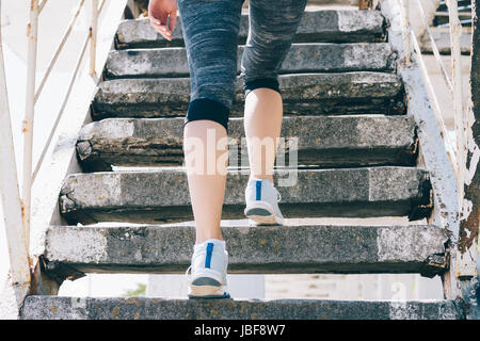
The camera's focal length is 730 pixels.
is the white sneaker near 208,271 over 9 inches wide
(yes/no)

no

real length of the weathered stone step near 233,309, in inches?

46.5 inches

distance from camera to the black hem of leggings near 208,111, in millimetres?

1818 millimetres

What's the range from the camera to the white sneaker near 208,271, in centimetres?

180.0 centimetres

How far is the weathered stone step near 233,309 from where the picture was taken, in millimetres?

1940 millimetres

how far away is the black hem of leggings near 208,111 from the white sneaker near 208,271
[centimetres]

39.7 centimetres

